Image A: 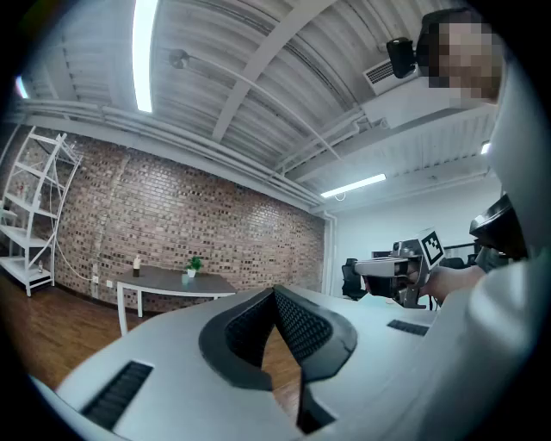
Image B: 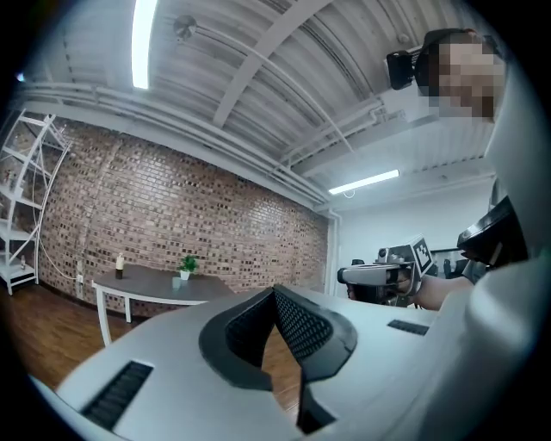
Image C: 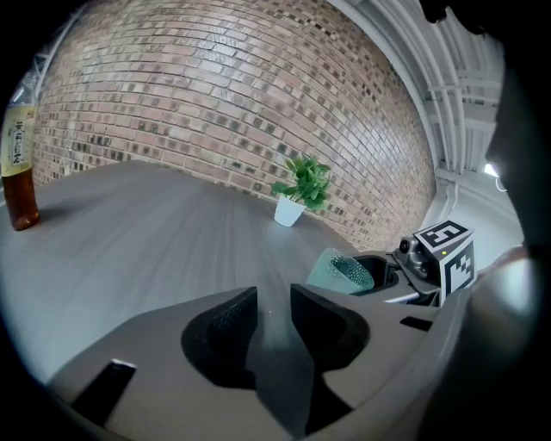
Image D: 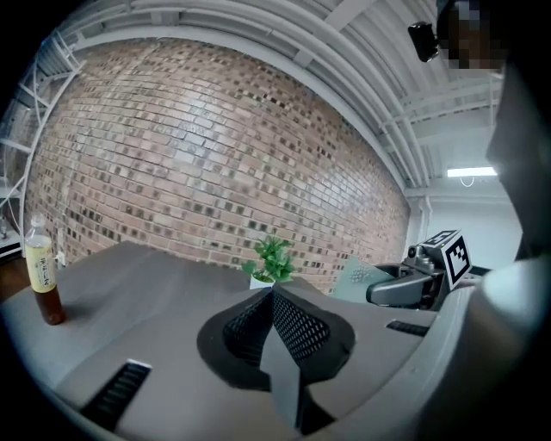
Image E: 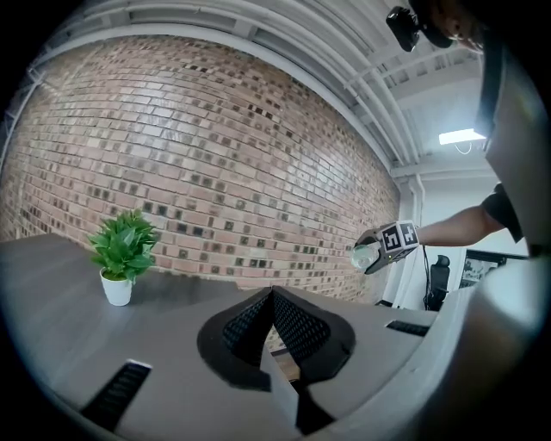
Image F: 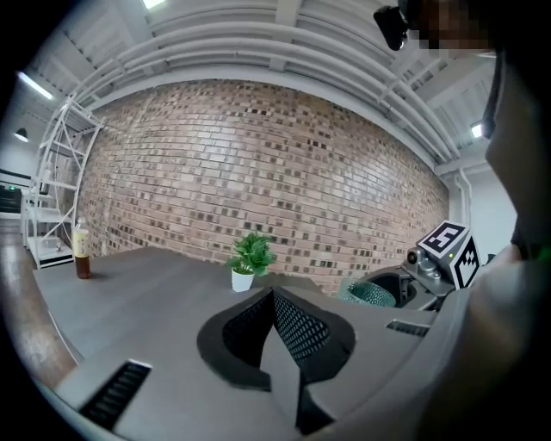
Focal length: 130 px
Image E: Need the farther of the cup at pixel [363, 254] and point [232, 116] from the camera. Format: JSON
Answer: {"estimate": "point [232, 116]"}
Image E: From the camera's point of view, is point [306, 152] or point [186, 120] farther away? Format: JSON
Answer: {"estimate": "point [306, 152]"}
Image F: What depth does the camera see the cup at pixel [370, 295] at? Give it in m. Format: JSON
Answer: {"estimate_m": 0.15}
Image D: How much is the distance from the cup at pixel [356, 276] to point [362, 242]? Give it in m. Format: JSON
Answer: {"estimate_m": 1.47}
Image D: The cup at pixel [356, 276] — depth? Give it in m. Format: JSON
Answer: {"estimate_m": 0.15}
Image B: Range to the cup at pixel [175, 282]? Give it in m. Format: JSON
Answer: {"estimate_m": 0.89}
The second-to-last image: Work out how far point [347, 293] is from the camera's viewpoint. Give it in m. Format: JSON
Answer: {"estimate_m": 1.21}
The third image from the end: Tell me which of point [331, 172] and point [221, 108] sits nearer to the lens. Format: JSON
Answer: {"estimate": "point [221, 108]"}
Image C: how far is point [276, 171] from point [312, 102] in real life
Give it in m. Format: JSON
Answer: {"estimate_m": 0.44}
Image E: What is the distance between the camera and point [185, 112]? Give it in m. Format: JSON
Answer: {"estimate_m": 0.48}
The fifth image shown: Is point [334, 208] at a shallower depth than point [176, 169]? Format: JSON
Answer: {"estimate": false}
